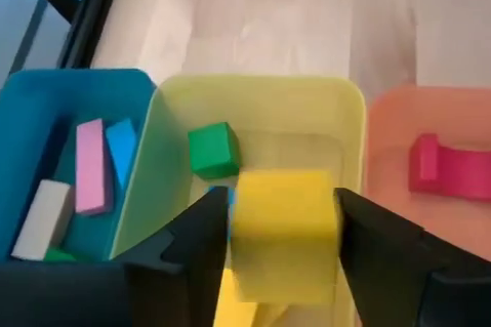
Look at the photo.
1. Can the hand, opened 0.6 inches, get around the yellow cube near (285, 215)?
No
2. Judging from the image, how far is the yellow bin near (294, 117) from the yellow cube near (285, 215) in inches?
5.7
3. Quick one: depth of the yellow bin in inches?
9.0
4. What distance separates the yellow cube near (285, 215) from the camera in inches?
3.5
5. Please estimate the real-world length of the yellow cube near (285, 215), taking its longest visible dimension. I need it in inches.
1.6
